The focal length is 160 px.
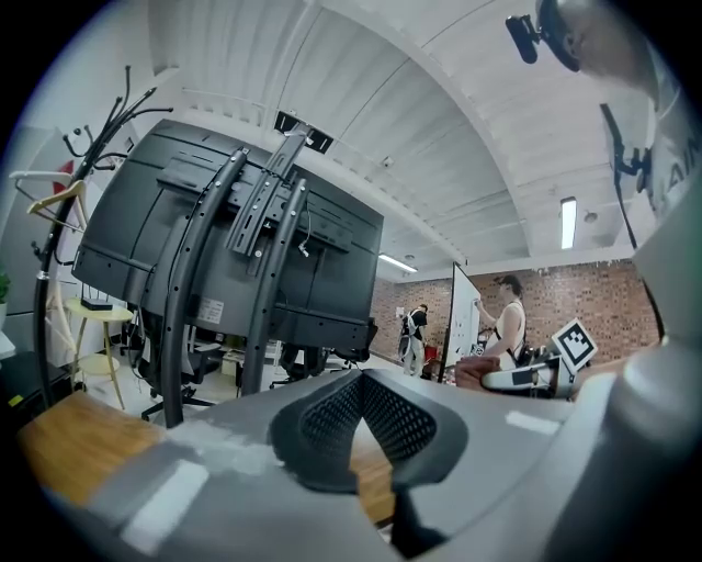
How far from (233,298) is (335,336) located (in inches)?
14.05

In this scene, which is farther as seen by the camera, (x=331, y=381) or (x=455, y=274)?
(x=455, y=274)

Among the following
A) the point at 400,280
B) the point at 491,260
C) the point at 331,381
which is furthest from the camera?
the point at 400,280

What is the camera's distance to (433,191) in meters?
1.948

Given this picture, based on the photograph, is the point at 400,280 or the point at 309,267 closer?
the point at 309,267

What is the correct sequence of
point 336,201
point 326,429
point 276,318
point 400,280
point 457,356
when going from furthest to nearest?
point 400,280
point 457,356
point 336,201
point 276,318
point 326,429

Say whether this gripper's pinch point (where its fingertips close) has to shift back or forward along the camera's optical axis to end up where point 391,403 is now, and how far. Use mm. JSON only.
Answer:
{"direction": "back", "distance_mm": 34}

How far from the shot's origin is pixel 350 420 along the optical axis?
0.086 meters

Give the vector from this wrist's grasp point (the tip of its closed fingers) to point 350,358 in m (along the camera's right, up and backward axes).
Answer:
(-0.076, -1.187, -2.600)

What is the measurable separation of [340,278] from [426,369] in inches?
142.62

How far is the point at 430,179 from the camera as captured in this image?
177.1cm

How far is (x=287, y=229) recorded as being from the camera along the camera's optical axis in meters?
0.418

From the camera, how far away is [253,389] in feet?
1.108

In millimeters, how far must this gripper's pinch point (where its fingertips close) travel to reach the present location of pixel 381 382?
25

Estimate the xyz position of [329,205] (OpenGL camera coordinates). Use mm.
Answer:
(-103, 335, -647)

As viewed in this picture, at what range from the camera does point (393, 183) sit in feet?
6.631

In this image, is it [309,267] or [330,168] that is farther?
[330,168]

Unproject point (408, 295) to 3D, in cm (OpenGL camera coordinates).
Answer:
(154.2, -28.0, -459.5)

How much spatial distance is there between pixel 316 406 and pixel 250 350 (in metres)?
0.374

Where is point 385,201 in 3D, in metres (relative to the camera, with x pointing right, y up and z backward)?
(0.446, 1.215, -2.208)

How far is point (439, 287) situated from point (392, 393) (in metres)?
4.302

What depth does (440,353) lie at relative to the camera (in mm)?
3302

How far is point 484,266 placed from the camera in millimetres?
3012

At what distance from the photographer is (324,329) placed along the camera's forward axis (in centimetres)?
56.1

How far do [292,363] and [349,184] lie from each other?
7.567 ft

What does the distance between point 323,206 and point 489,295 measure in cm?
359.6

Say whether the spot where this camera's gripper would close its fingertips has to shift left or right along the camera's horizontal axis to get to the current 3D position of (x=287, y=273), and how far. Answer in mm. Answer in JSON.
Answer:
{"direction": "left", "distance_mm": 230}
